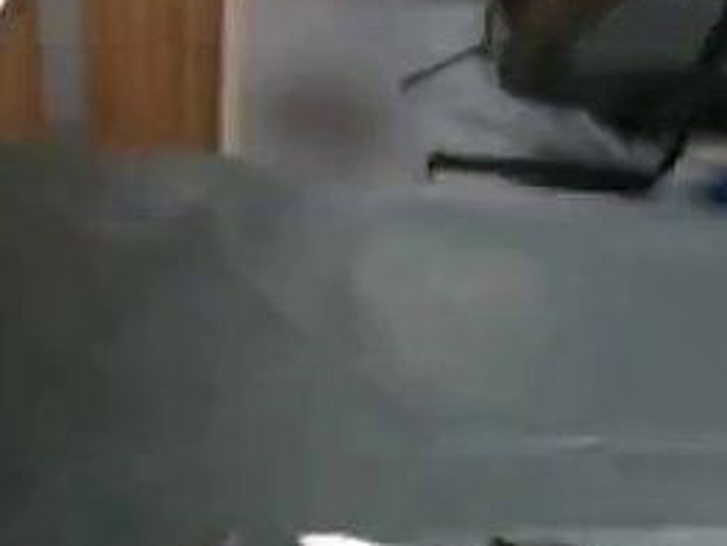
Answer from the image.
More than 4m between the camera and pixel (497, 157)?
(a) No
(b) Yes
a
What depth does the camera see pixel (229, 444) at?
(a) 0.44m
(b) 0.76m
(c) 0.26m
c
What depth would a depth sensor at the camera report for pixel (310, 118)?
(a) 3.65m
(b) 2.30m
b
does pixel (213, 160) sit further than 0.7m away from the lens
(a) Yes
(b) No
b
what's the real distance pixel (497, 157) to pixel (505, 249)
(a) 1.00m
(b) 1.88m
b
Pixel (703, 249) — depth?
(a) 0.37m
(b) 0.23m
a
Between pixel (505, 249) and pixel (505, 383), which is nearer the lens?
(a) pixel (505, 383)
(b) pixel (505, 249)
a
